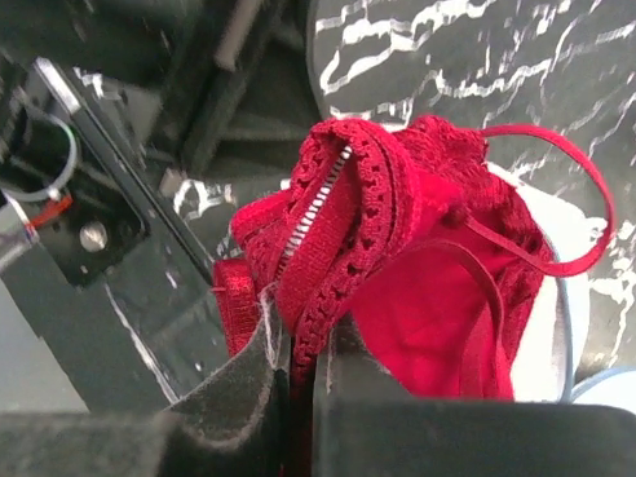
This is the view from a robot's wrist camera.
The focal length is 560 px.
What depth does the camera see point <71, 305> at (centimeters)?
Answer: 40.8 centimeters.
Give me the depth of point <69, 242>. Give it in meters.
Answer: 0.417 meters.
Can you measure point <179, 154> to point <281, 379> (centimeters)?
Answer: 12.3 centimeters.
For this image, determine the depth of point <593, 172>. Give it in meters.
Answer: 0.350 meters.
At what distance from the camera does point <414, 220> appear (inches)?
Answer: 4.3 inches.
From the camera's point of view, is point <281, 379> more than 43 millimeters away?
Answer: Yes.
